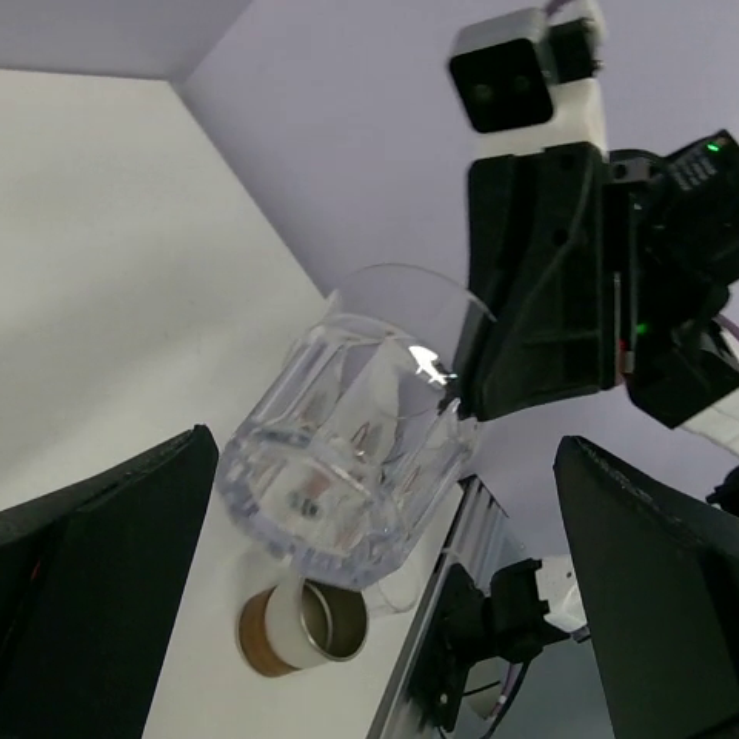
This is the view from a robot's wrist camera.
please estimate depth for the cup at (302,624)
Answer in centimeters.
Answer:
44.2 cm from the camera.
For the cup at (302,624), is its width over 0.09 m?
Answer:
Nope
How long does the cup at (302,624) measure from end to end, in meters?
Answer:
Probably 0.103 m.
